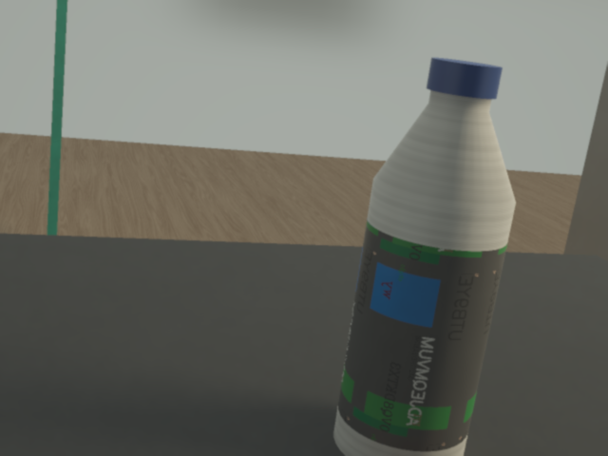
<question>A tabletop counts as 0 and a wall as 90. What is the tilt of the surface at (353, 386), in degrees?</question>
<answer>90°</answer>
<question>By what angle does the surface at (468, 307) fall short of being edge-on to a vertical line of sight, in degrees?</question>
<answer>0°</answer>
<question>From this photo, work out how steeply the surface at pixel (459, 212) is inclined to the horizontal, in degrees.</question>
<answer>90°</answer>
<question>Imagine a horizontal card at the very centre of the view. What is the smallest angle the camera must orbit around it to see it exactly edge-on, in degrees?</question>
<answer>16°</answer>
